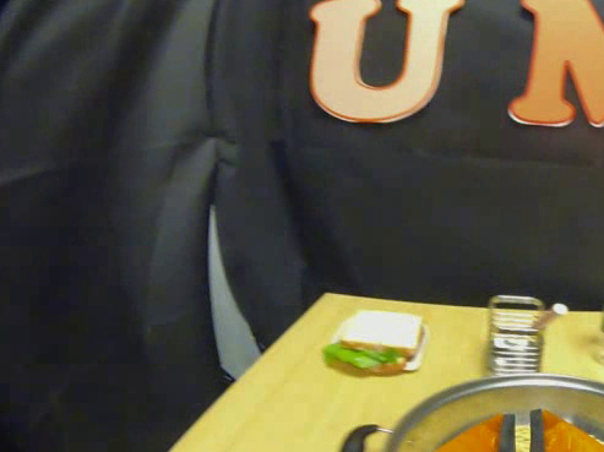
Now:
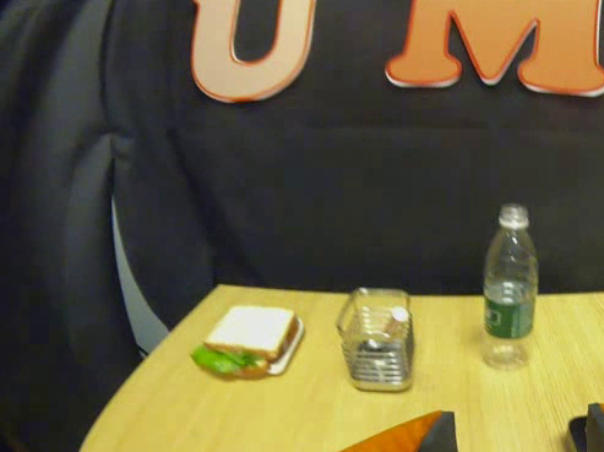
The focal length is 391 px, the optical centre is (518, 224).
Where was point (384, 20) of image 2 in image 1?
[501, 60]
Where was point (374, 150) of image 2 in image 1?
[492, 178]
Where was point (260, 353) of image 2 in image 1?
[400, 350]
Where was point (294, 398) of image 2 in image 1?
[432, 392]
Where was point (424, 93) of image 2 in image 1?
[541, 131]
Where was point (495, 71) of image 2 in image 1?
[602, 117]
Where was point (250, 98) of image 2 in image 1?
[375, 121]
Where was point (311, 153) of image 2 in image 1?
[432, 177]
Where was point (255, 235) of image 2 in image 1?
[361, 248]
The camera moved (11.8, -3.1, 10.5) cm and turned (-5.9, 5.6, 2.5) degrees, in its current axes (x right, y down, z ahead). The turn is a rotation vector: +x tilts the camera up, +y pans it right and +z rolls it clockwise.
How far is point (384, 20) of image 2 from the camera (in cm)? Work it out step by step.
In image 1: (501, 60)
Lens distortion: too large to triangulate
Depth by eye ≈ 54.1 cm
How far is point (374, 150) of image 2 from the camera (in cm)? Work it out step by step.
In image 1: (492, 178)
Lens distortion: too large to triangulate
Depth by eye ≈ 63.1 cm
